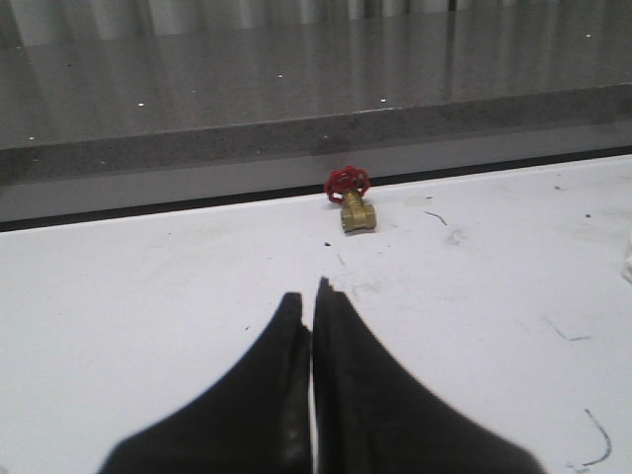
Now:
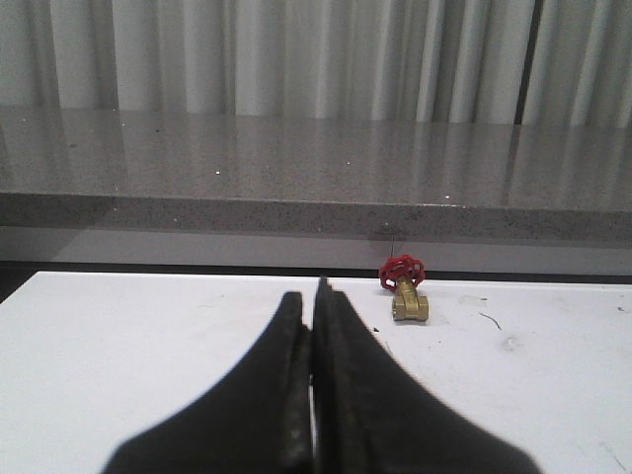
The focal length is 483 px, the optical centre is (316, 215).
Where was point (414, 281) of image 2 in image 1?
[360, 191]
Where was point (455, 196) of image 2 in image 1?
[393, 97]
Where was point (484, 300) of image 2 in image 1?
[429, 199]
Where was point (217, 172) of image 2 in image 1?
[143, 104]
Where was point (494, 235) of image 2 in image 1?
[433, 133]
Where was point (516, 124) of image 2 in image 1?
[451, 11]
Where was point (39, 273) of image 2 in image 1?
out of view
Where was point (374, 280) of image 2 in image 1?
[321, 195]
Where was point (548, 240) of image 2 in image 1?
[485, 130]
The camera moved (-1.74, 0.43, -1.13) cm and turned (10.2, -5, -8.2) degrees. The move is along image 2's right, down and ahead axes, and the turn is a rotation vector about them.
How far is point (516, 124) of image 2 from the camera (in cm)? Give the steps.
Match in image 1: (451, 11)
Lens distortion: small
Corrected for the turn = (451, 11) rotated by (-10.2, 5, 8.2) degrees = (510, 125)
Parallax in x = 510 − 516 = -6 px, too small to triangulate
Depth ≈ 114.8 cm
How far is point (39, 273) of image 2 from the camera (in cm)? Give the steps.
Match in image 1: out of view, so can't triangulate
Depth ≈ 57.4 cm
